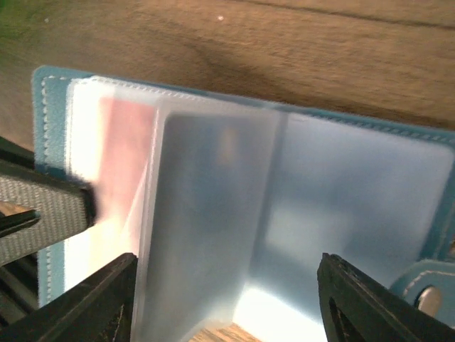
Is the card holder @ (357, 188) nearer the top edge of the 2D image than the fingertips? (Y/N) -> Y.
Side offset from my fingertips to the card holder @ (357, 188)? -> Right: 4.9 centimeters.
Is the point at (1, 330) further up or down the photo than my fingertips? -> Down.
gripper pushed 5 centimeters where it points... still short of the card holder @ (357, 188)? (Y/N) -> N.
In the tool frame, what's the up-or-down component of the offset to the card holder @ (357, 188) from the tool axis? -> Up: 2.0 centimeters.
